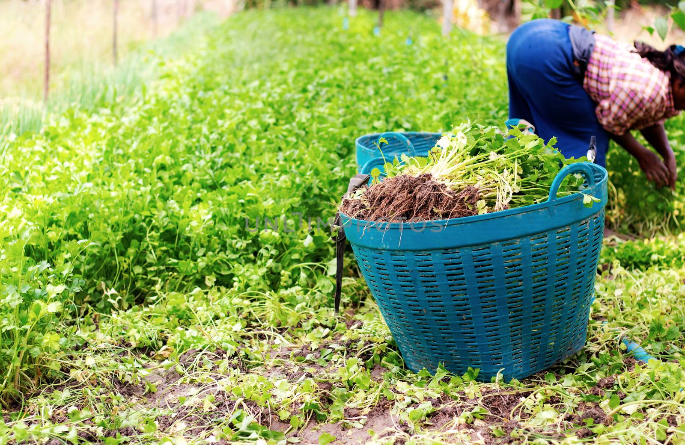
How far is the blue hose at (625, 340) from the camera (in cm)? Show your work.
Endpoints: (591, 301), (647, 362)
Physical span ≈ 32.7 cm
Span in the image = √((647 − 591)² + (362 − 301)²) = 83 px
Focal length ≈ 630 px
Distance from the camera = focal length × physical span ÷ span in the image = 630 × 32.7 ÷ 83 = 248.2 cm
